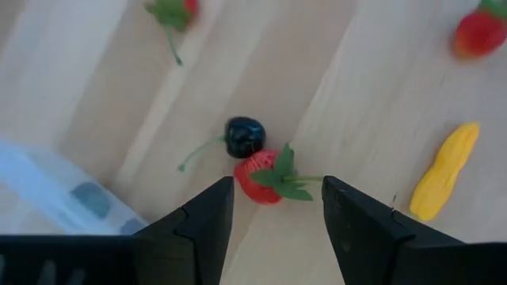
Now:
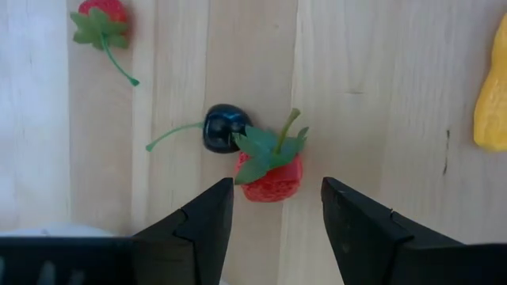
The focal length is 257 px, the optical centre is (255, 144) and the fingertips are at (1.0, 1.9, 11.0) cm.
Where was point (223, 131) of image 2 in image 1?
[241, 139]
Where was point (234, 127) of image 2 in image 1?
[252, 137]
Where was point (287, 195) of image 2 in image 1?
[270, 201]
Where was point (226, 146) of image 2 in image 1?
[238, 150]
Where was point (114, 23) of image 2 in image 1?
[183, 9]
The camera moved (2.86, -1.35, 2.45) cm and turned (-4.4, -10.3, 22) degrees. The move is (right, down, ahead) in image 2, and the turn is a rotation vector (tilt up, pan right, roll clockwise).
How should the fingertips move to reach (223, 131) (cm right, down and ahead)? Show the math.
Same point in image 1: (241, 139)
Lens distortion: small
Corrected for the turn = (241, 139) rotated by (4.4, 10.3, -22) degrees = (282, 116)
Disparity in x = 282 - 223 = 59 px
Pixels from centre = 282 - 255 = 27 px
Depth = (focal length * move right - pixels from centre * move ahead) / disparity = (257 * 2.86 - 27 * 2.45) / 59 = (735.02 - 66.15) / 59 = 668.87 / 59 = 11.3 cm
Right of the camera = (x - centre x) * depth / focal length = (223 - 255) * 11.3 / 257 = -1.4 cm
Down from the camera = (y - centre y) * depth / focal length = (131 - 144) * 11.3 / 257 = -0.6 cm
From the fingertips = (right, down, depth) - fingertips = (-1.4, -0.6, 11.3) - (1.0, 1.9, 11.0) = (-2.4, -2.5, 0.3) cm
Is that point where the fingertips would close? no
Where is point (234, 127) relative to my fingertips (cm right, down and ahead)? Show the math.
Same point in image 1: (252, 137)
Lens distortion: small
Corrected for the turn = (252, 137) rotated by (4.4, 10.3, -22) degrees = (291, 110)
Disparity in x = 291 - 234 = 57 px
Pixels from centre = 291 - 255 = 36 px
Depth = (focal length * move right - pixels from centre * move ahead) / disparity = (257 * 2.86 - 36 * 2.45) / 57 = (735.02 - 88.2) / 57 = 646.82 / 57 = 11.3 cm
Right of the camera = (x - centre x) * depth / focal length = (234 - 255) * 11.3 / 257 = -0.9 cm
Down from the camera = (y - centre y) * depth / focal length = (127 - 144) * 11.3 / 257 = -0.7 cm
From the fingertips = (right, down, depth) - fingertips = (-0.9, -0.7, 11.3) - (1.0, 1.9, 11.0) = (-1.9, -2.6, 0.3) cm
Is that point where the fingertips would close? no
